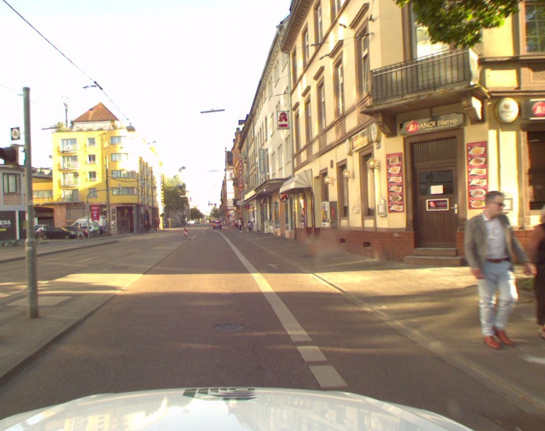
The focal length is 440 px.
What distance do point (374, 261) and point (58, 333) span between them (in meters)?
9.97

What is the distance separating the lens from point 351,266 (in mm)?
12783

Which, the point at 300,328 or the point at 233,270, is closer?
the point at 300,328

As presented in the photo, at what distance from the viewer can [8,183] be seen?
33531 mm

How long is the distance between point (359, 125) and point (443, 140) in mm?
3340

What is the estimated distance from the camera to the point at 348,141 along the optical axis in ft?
52.9

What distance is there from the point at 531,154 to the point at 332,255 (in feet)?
22.0

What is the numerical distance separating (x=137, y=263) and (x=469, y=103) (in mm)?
11379

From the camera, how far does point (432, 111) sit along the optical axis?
12413 mm

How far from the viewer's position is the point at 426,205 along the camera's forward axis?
1273 cm

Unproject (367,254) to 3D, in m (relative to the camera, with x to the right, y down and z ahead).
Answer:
(2.96, 1.25, 14.72)

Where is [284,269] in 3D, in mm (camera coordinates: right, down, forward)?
(287, 1574, 13092)

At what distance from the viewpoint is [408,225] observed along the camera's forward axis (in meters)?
12.8

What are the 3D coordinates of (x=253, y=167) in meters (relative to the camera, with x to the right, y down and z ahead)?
(-2.51, -5.64, 53.12)

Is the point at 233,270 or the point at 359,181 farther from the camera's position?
the point at 359,181

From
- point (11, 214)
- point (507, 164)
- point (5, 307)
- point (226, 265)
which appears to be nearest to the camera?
point (5, 307)

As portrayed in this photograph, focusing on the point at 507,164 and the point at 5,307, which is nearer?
the point at 5,307

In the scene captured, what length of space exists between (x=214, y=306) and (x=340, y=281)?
12.3ft

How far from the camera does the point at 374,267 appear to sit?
12.3 metres

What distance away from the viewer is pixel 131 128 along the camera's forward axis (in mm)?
16709

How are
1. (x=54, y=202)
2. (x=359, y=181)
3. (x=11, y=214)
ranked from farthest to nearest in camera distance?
(x=54, y=202), (x=11, y=214), (x=359, y=181)

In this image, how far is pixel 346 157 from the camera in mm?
16918

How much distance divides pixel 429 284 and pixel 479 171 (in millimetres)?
3931
